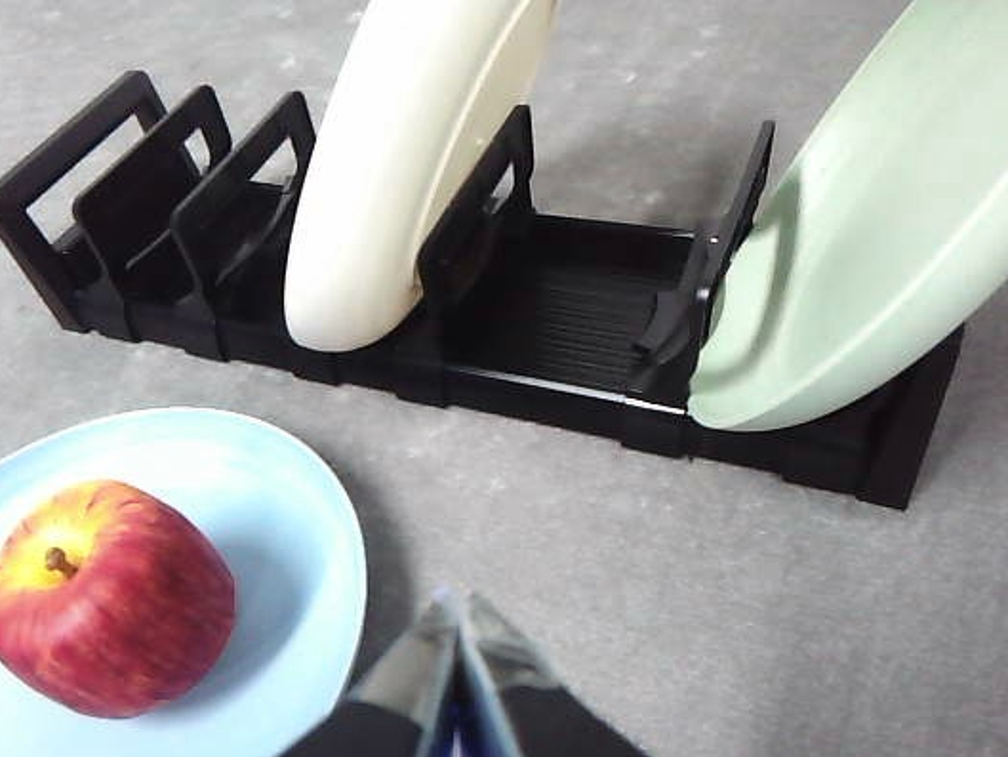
Suppose the image is cut in two down the middle and only the right piece is saved. Is the apple in the saved piece?
No.
Is a small leftward camera yaw a good way to centre the apple?
Yes.
